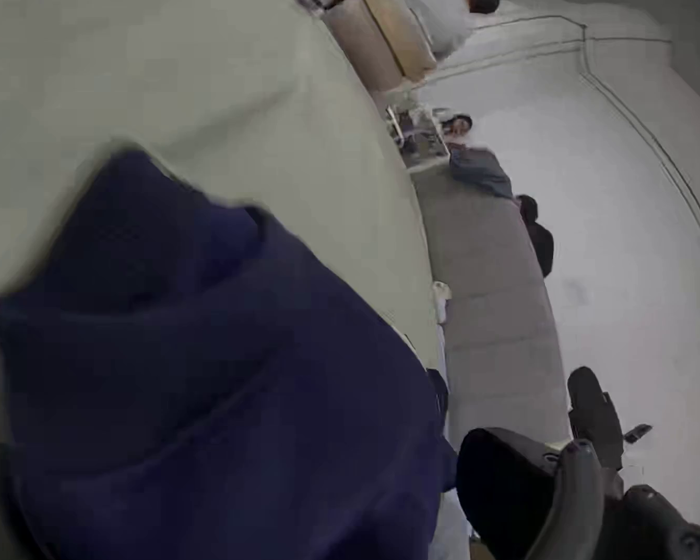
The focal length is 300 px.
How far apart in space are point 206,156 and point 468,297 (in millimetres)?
899

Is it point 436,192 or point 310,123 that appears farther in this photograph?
point 436,192

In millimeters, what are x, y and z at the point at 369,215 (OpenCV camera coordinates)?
(34, -103, 475)

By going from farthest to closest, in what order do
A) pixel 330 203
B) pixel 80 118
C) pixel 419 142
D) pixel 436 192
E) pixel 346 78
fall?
pixel 419 142 > pixel 436 192 > pixel 346 78 > pixel 330 203 > pixel 80 118

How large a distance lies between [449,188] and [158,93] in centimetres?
113.6

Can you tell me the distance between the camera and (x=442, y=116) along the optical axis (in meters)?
2.92

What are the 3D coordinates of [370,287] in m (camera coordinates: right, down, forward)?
(0.027, 0.010, 0.389)

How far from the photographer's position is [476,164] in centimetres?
103.2

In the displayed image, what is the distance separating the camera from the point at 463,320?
0.89 metres

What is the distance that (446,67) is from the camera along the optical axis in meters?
2.97

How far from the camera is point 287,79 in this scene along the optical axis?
30.2cm

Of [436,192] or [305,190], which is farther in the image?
[436,192]

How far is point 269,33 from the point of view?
0.29 metres

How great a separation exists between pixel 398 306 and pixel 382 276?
0.265 ft

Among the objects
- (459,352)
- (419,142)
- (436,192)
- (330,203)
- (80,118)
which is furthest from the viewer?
(419,142)

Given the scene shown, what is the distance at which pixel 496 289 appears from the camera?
2.901 feet

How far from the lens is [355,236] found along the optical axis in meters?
0.38

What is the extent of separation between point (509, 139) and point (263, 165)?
338.5 cm

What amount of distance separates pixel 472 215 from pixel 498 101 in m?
3.11

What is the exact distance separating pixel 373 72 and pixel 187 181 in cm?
123.1

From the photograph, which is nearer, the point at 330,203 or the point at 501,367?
the point at 330,203

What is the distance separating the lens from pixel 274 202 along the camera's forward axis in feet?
0.70

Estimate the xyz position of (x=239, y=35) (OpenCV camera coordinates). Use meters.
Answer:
(-0.097, -0.250, 0.219)
